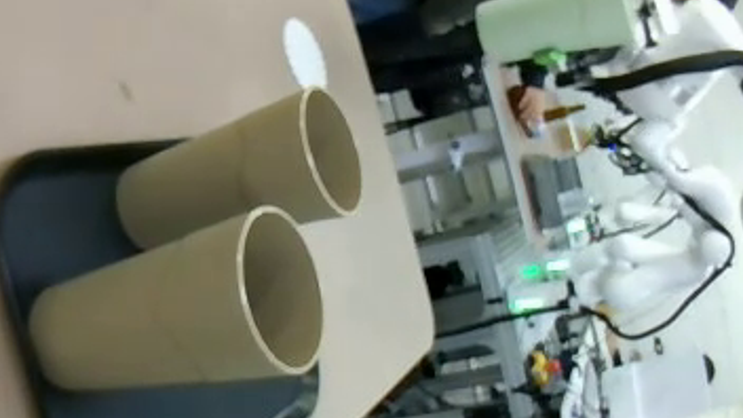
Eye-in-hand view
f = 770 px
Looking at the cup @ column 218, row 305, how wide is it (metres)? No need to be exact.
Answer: 0.07 metres
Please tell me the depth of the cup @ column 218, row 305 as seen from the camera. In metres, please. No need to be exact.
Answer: 0.33 metres
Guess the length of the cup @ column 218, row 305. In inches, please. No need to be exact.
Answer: 6 inches
